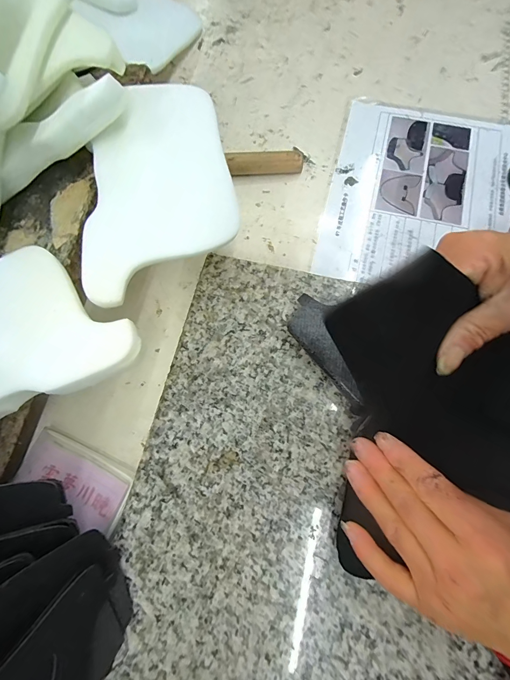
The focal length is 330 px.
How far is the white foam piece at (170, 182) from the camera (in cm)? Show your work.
Opposite edges: (127, 88), (127, 286)
Actual span ~ 16.1 cm
Span in pixels = 286 - 88 = 198 px
Distance = focal length * actual span / span in pixels = 330 * 16.1 / 198 = 26.8 cm
